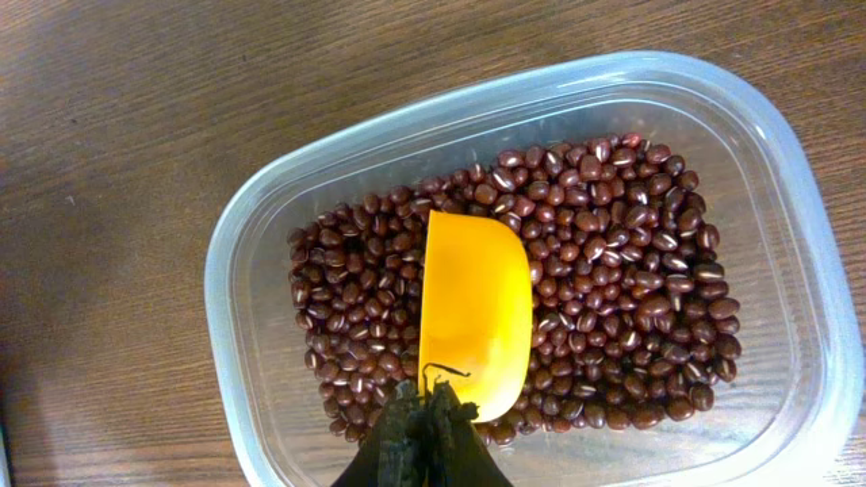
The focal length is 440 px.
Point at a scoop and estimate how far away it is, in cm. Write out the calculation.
Location: (476, 299)
Edges: (421, 314), (530, 321)
Span in pixels = √((530 − 421)² + (321 − 314)²) = 109 px
Physical span ≈ 3.2 cm
Depth = focal length × physical span / span in pixels = 440 × 3.2 / 109 = 12.9 cm
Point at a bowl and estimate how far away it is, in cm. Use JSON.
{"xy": [620, 106], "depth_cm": 11.8}
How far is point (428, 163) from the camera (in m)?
0.14
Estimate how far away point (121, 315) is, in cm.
22.7
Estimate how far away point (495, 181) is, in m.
0.14
